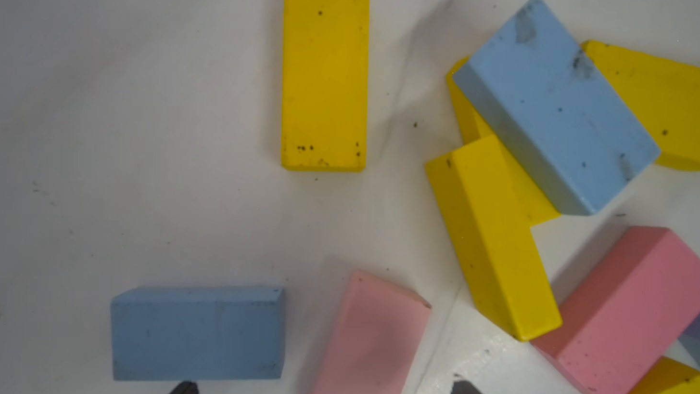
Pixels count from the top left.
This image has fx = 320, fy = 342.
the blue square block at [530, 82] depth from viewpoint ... 9.6 centimetres
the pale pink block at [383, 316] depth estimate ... 11.4 centimetres
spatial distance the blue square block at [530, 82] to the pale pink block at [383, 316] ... 8.3 centimetres
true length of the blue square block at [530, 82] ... 5.8 centimetres
